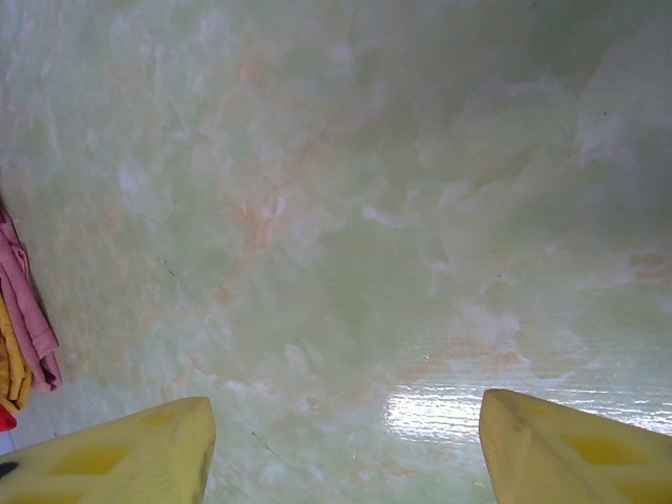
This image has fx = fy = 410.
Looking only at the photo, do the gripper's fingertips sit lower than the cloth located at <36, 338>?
yes
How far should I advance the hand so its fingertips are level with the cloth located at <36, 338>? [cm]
approximately 24.9 cm
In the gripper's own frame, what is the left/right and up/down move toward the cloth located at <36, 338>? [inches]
11.6 in left / 6.5 in down
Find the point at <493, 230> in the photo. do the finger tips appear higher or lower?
lower
